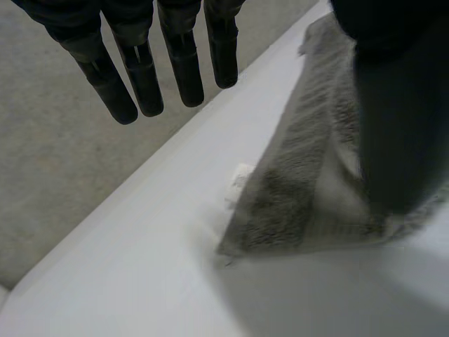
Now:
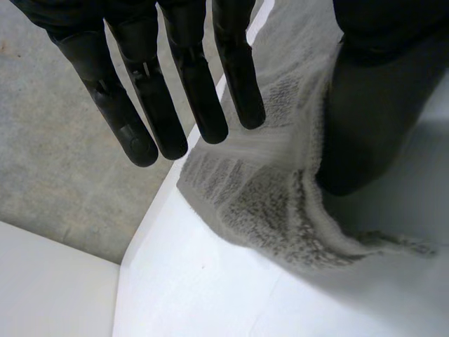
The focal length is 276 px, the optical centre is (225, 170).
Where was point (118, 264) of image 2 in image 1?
[9, 291]
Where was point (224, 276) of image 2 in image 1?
out of view
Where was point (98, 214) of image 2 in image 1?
[6, 233]
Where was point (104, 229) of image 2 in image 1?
[7, 250]
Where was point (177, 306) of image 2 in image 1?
out of view
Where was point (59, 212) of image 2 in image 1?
out of view
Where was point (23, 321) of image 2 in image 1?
out of view
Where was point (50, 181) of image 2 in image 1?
out of view
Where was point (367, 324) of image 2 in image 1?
out of view
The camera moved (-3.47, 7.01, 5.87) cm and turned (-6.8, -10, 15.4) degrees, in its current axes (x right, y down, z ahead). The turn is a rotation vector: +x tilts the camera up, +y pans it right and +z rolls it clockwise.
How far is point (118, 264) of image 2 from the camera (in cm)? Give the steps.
Same point in image 1: (9, 291)
Lens distortion: small
Without the rotation = (9, 291) rotated by (6.8, 10, -15.4) degrees = (114, 283)
Shift in y = 283 - 264 = 19 px
Pixels from centre = 283 - 170 = 113 px
Depth = (focal length × move down - pixels from centre × move ahead) / shift = (276 × 7.01 - 113 × 5.87) / 19 = (1934.76 - 663.31) / 19 = 1271.45 / 19 = 66.9 cm
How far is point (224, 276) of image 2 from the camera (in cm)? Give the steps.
Same point in image 1: out of view, so can't triangulate
Depth ≈ 20.3 cm
